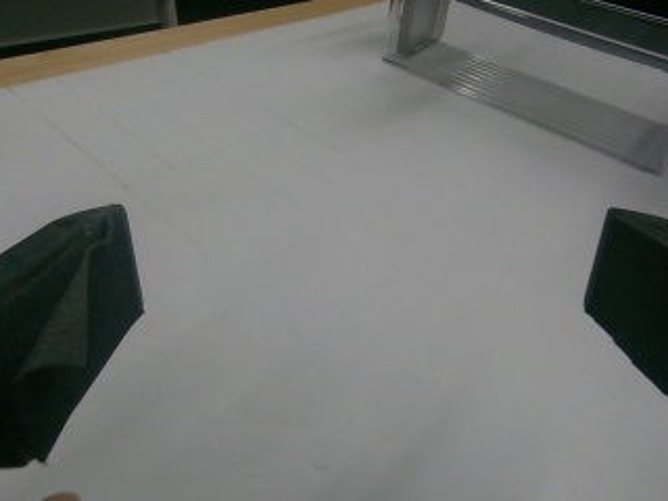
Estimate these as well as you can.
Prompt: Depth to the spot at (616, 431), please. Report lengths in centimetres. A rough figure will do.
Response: About 17 cm from the camera.

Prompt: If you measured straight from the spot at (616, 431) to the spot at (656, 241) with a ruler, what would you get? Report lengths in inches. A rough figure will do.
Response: About 5 in, straight-line.

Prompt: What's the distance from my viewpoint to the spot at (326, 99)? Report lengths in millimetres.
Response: Depth: 354 mm.

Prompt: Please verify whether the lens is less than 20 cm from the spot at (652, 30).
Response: No

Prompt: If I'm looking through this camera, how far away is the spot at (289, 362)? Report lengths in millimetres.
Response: Looks like 179 mm.

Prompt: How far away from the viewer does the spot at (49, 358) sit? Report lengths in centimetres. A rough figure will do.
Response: 6 cm from the camera.

